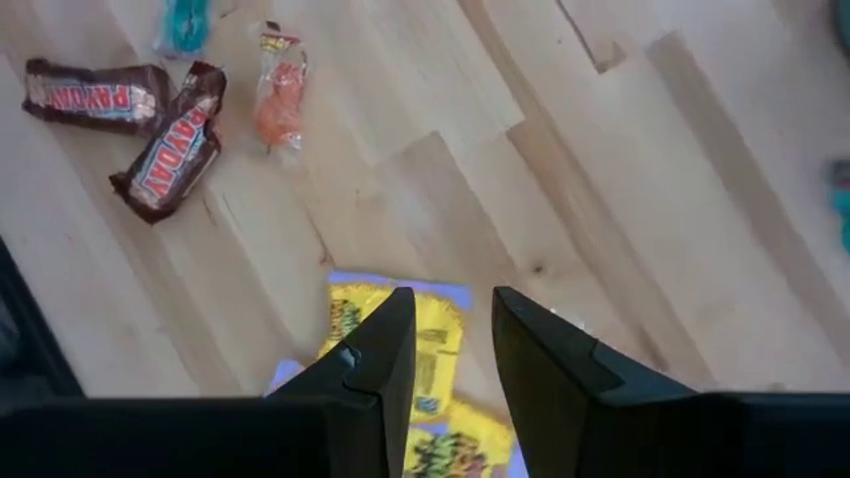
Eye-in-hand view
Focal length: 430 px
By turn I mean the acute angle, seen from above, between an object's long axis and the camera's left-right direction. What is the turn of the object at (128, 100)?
6 deg.
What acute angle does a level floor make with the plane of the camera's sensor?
7 deg.
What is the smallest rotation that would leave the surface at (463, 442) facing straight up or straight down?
5 deg.
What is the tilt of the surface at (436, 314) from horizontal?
14 deg.
